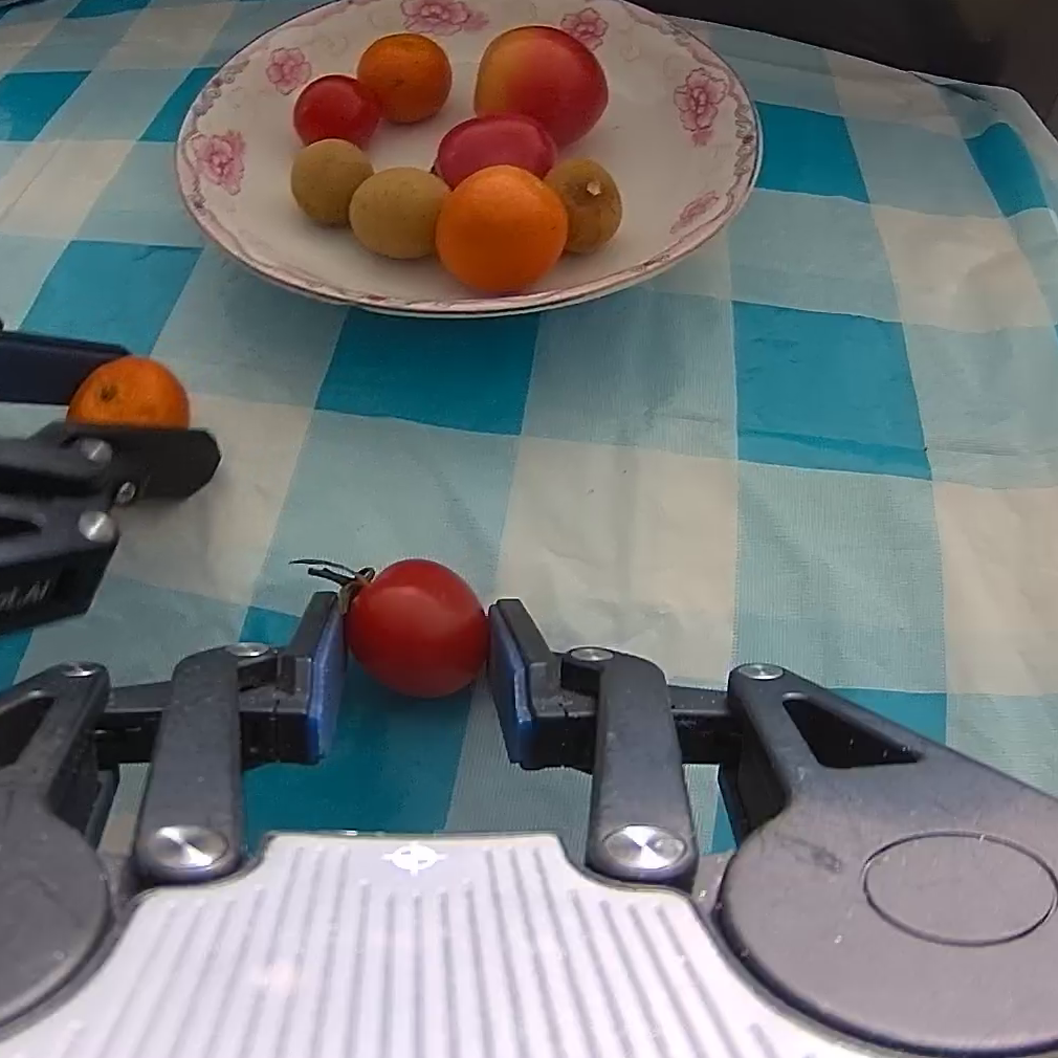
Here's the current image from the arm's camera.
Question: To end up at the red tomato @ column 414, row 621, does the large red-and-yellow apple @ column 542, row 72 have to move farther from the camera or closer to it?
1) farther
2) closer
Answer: 2) closer

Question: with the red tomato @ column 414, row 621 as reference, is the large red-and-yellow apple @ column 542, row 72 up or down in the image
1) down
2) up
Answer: 2) up

